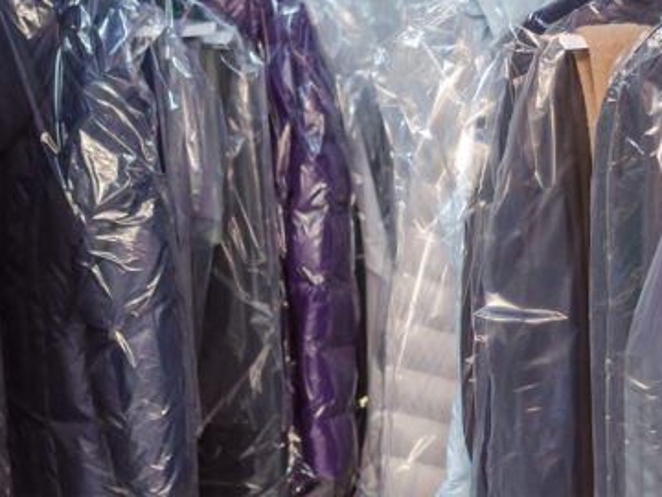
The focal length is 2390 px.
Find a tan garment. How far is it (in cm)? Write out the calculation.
Location: (604, 61)
Endpoints: (589, 138), (618, 23)
Size in the image = √((618 - 589)² + (138 - 23)²) = 119 px
Real size ≈ 13.7 cm
Distance = focal length · real size / size in the image = 2390 · 13.7 / 119 = 275.2 cm
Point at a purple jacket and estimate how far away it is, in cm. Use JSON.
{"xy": [300, 188], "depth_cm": 355.6}
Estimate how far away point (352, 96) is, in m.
3.723
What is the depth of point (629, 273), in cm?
261.6
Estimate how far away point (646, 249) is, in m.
2.612
